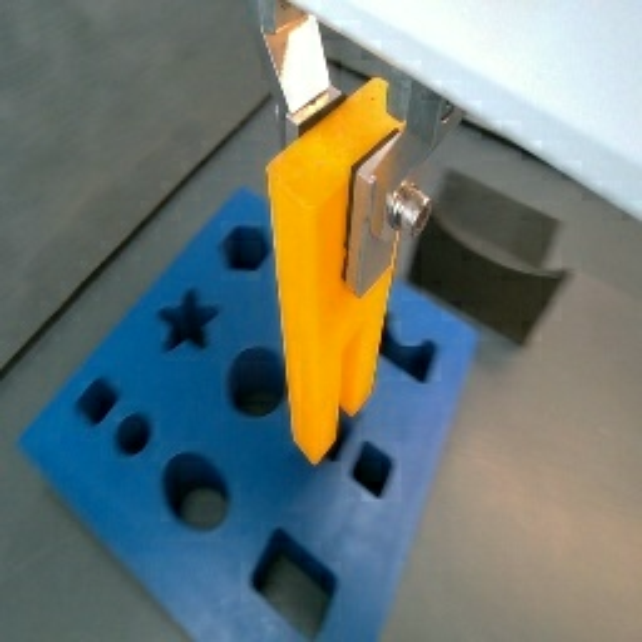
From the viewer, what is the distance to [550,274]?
307 mm

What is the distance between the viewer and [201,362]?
0.903ft

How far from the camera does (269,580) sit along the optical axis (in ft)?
0.847

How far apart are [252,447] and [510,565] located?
0.623ft

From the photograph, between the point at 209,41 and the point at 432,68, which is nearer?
the point at 432,68

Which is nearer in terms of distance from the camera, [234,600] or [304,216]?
[304,216]

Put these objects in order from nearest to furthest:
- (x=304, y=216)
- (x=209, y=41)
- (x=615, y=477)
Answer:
(x=304, y=216), (x=615, y=477), (x=209, y=41)

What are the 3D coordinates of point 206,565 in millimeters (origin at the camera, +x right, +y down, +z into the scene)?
(-59, 101, 217)

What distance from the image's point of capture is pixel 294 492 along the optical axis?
0.780 ft

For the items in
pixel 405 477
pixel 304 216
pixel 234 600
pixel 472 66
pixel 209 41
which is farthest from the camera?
pixel 209 41

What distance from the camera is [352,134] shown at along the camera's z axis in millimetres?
128

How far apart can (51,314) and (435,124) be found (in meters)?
0.352

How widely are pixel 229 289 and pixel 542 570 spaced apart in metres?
0.272

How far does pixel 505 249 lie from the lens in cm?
40.2

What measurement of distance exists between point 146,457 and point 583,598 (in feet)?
0.974

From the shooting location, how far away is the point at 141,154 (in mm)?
396

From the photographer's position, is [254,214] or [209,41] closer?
[254,214]

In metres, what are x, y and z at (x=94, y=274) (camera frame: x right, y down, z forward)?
(-0.207, -0.035, 0.369)

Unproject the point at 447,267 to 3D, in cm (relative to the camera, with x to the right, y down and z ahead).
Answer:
(12.1, -3.8, 35.3)

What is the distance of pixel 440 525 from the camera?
282 mm

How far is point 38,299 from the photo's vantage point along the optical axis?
1.087 feet

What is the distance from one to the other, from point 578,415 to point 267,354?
0.861 ft

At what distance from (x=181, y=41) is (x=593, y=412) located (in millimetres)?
486
